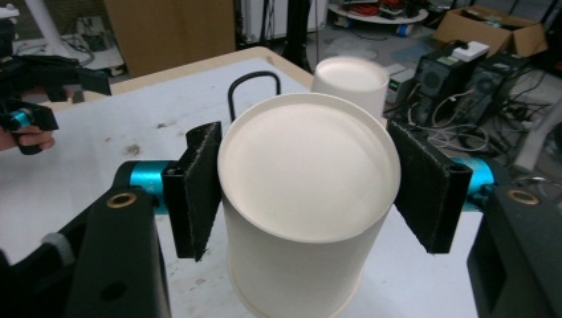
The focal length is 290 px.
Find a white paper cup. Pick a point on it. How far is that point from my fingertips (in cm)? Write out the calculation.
Where the fingertips would meet: at (303, 175), depth ≈ 11.2 cm
White paper cup: at (350, 77), depth ≈ 20.8 cm
Forward = object depth − fingertip depth = 20.8 − 11.2 = 9.6 cm
Right of the fingertips ≈ 4.2 cm
Down from the fingertips ≈ -6.5 cm
Distance = √(forward² + right² + down²) = √(9.6² + 4.2² + (-6.5)²) = 12.3 cm
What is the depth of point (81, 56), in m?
1.838
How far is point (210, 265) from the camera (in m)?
0.300
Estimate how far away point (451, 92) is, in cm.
150.5
